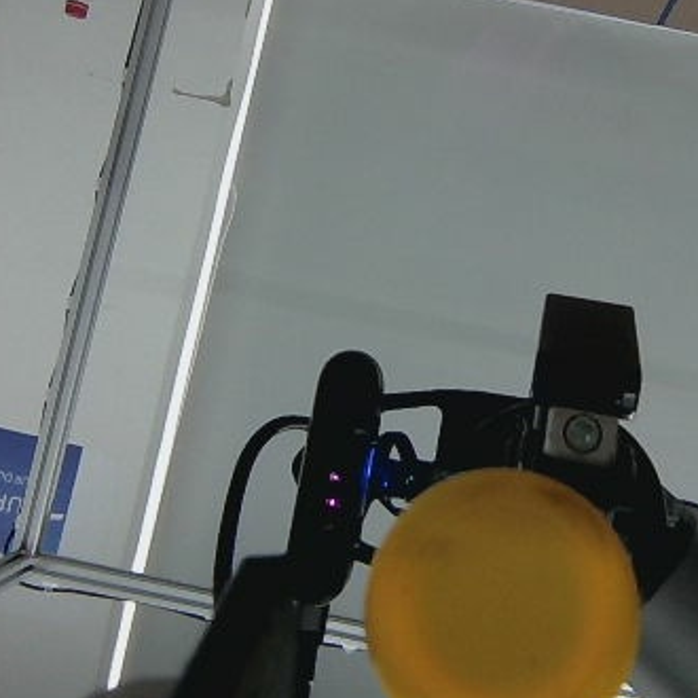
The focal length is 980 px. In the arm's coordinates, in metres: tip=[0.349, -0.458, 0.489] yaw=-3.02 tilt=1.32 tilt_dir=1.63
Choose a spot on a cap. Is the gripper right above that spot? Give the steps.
Cap: pixel (504, 608)
Going straight down, the gripper lands: above the image
Gap right in the image ≈ -0.004 m
Gap up in the image ≈ -0.066 m
Image right, in the arm's axes = (cos(yaw), sin(yaw)) = (cos(-3.02), sin(-3.02)) = (-0.993, -0.121)
Image up, in the arm's axes = (-sin(yaw), cos(yaw)) = (0.121, -0.993)
Move = gap right · image right + gap up · image up = -0.004 · (-0.993, -0.121) + (-0.066) · (0.121, -0.993) = (-0.004, 0.066) m
Target = tip + move = (0.349, -0.458) + (-0.004, 0.066) = (0.345, -0.392) m
Length of the move = √((-0.004)² + 0.066²) = 0.066 m
Lined up (within 0.02 m)? 0.066 ≥ 0.02, so no
